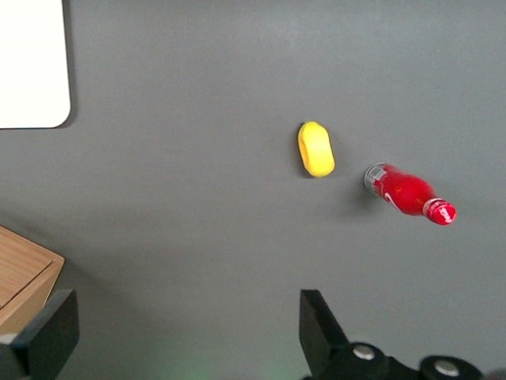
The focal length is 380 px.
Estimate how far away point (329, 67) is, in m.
0.579
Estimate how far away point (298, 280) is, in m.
0.644
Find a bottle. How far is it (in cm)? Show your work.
Pixel: (402, 189)
Opposite edges: (402, 212), (418, 178)
Size in pixels = √((418 - 402)² + (212 - 178)²) = 38 px
True size ≈ 4.9 cm
Distance from the camera = focal length × true size / size in pixels = 380 × 4.9 / 38 = 49.0 cm
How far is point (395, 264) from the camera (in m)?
0.636
